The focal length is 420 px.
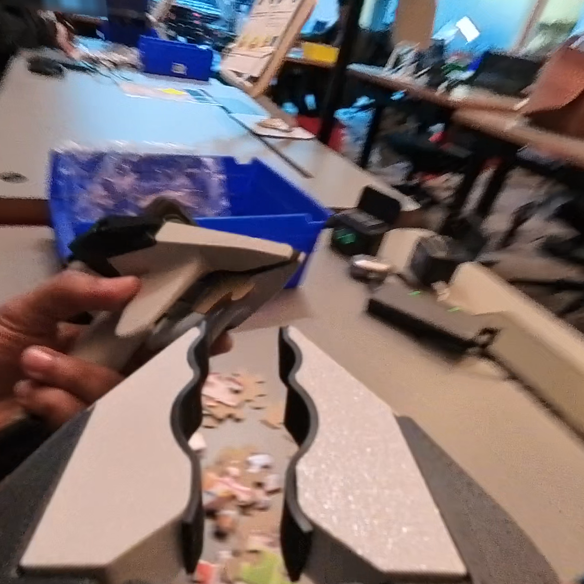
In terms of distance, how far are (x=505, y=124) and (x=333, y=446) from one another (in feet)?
7.380

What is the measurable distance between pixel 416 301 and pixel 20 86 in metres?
1.147

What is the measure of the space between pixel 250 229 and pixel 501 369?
1.063 ft

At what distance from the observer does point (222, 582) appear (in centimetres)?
22.7

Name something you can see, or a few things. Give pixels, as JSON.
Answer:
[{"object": "blue bin", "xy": [195, 207]}]

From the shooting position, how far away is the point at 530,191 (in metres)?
4.347

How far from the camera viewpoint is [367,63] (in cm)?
427.2

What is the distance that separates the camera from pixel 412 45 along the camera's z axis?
2.654 metres

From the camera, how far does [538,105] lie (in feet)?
6.760

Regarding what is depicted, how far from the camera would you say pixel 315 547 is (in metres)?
0.065

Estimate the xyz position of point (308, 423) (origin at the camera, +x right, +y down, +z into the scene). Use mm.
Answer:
(3, 31, 93)

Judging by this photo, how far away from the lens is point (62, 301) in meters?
0.189

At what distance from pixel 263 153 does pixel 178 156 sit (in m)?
0.439

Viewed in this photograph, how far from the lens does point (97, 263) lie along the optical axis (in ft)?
0.697

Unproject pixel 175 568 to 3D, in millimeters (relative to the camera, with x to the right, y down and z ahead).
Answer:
(-20, 48, 64)
